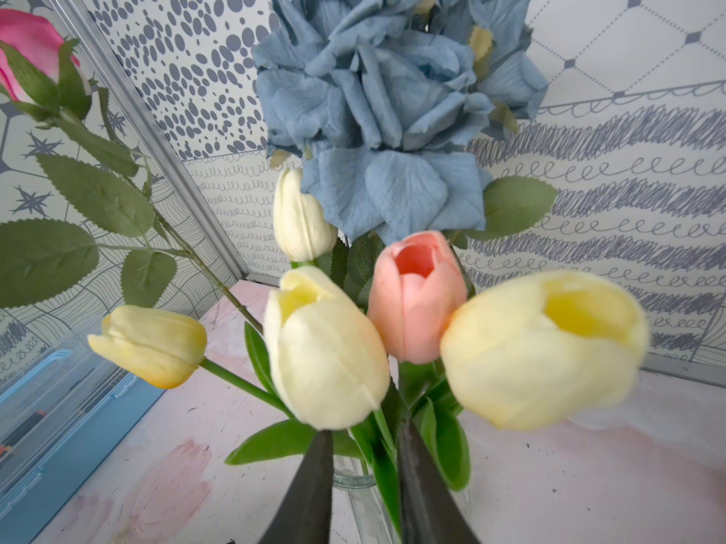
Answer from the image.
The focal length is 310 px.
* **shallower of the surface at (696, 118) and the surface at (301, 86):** The surface at (301, 86).
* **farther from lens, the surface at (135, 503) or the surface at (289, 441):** The surface at (135, 503).
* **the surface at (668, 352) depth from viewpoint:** 35.1 centimeters.
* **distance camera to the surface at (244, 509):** 35.1 centimeters.
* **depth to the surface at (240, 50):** 38.5 centimeters.
